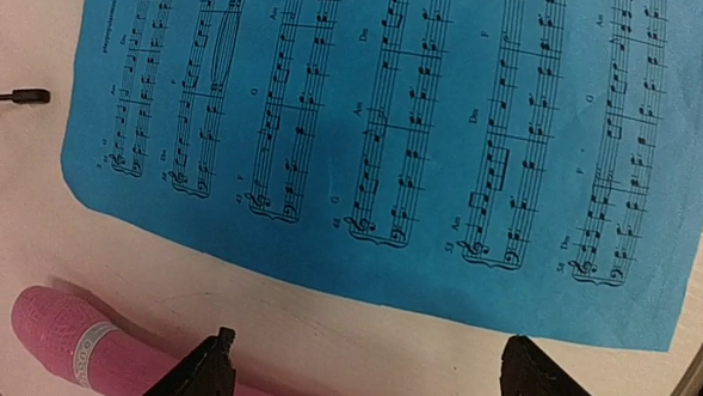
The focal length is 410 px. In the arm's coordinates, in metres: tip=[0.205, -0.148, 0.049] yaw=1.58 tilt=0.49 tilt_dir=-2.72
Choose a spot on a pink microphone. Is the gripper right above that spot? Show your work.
Pink microphone: pixel (157, 363)
Spot straight below the gripper: (400, 295)
Error right in the picture ≈ -0.103 m
Error up in the picture ≈ -0.041 m
Picture right, in the arm's axes = (cos(yaw), sin(yaw)) = (cos(1.58), sin(1.58)) = (-0.009, 1.000)
Picture up, in the arm's axes = (-sin(yaw), cos(yaw)) = (-1.000, -0.009)
Move = error right * picture right + error up * picture up = -0.103 * (-0.009, 1.000) + (-0.041) * (-1.000, -0.009) = (0.042, -0.103) m
New position = tip + move = (0.205, -0.148) + (0.042, -0.103) = (0.247, -0.251) m
Distance to move = sqrt(0.042^2 + (-0.103)^2) = 0.111 m
Lined up (within 0.02 m)? 0.111 >= 0.02, so no
